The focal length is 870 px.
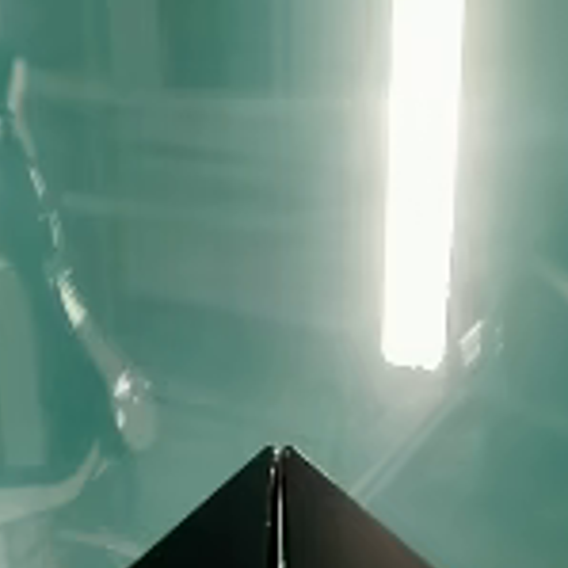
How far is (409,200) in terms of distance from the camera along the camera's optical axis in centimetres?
24.1

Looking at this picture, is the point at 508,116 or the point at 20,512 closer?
the point at 508,116

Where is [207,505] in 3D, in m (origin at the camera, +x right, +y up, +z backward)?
(-0.012, -0.035, -0.136)

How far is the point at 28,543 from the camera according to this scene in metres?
0.359

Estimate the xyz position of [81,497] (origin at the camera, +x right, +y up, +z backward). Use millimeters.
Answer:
(-80, -84, -337)

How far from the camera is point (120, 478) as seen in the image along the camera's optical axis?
1.065 ft

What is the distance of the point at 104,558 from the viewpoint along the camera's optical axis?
0.341 m

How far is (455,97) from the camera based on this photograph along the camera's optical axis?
0.228m

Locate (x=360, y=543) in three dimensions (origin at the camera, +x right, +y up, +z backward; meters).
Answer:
(0.011, -0.036, -0.121)

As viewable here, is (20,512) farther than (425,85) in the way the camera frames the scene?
Yes

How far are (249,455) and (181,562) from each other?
0.581 feet

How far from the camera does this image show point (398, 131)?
23.7cm

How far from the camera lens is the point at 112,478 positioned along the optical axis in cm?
32.6

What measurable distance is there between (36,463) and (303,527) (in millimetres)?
240

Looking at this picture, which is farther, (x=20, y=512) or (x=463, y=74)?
(x=20, y=512)

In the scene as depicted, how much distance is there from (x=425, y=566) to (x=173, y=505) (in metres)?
0.214

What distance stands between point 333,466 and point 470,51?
0.432 feet

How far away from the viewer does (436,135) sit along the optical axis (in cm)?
23.2

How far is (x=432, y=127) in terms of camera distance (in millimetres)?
232

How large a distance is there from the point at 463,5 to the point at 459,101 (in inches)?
0.89
